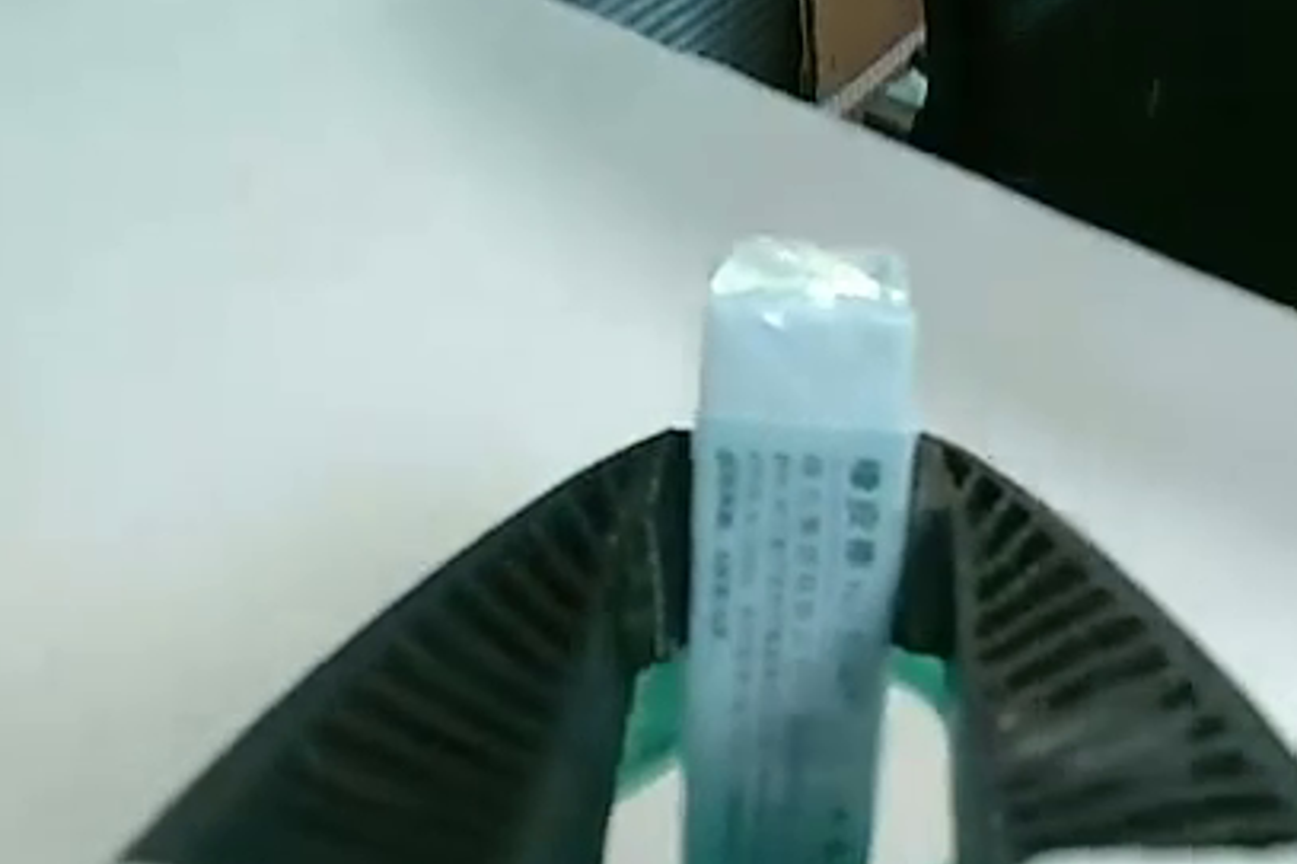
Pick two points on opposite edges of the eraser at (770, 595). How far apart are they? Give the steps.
Physical size ≈ 1.8 cm
Edge pixels: (691, 593), (894, 600)
Size in the image = √((894 - 691)² + (600 - 593)²) = 203 px
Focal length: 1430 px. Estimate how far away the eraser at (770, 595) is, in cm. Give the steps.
Depth = focal length × physical size / size in the image = 1430 × 1.8 / 203 = 12.7 cm
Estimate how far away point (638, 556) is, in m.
0.116
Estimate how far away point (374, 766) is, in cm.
8.8
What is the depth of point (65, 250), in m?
0.455
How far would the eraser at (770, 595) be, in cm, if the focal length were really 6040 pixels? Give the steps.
Depth = focal length × physical size / size in the image = 6040 × 1.8 / 203 = 53.6 cm
